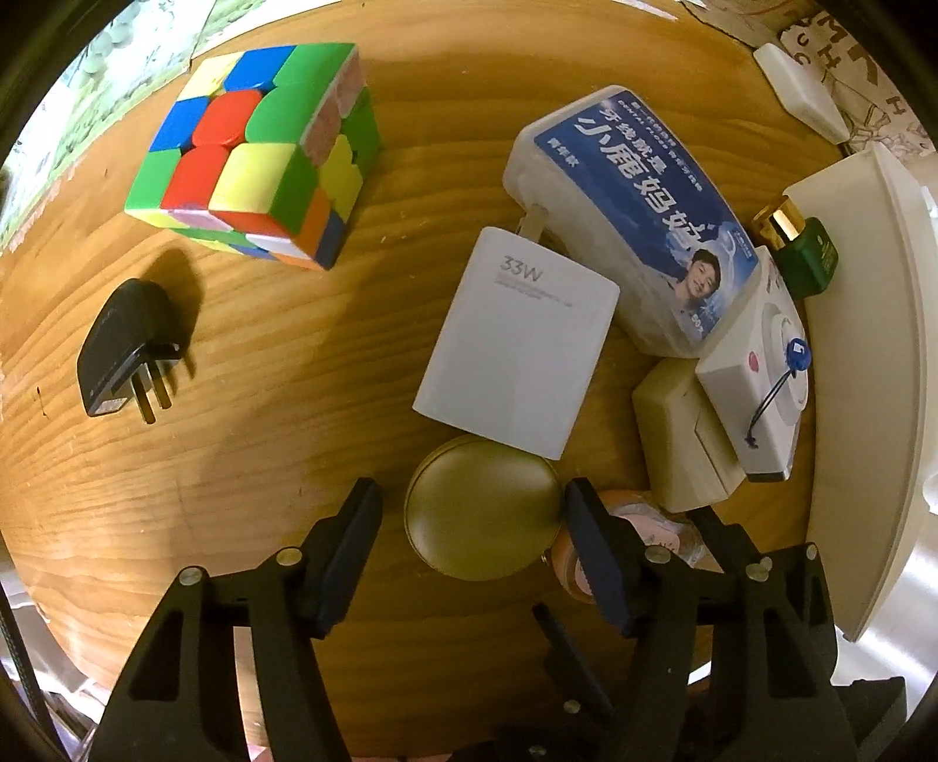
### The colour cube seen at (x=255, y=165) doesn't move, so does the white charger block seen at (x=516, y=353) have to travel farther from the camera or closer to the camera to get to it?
closer

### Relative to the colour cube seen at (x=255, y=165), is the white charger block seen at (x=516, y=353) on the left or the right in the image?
right

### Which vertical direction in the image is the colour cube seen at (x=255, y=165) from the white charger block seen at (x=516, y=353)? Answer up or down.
up

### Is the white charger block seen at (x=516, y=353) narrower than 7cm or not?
yes

